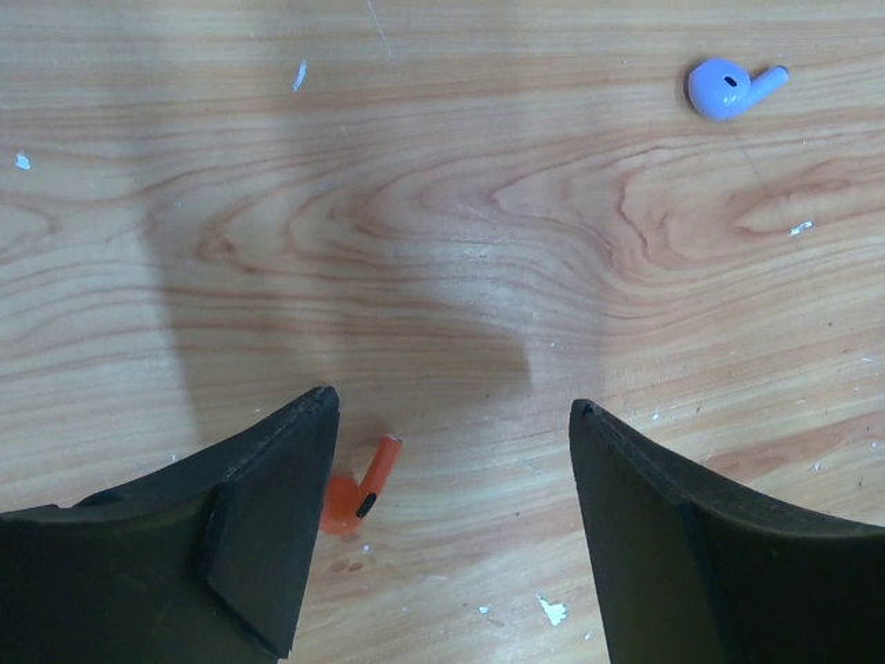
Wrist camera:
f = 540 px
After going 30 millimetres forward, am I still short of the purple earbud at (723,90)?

Yes.

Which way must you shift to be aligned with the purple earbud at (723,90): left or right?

right

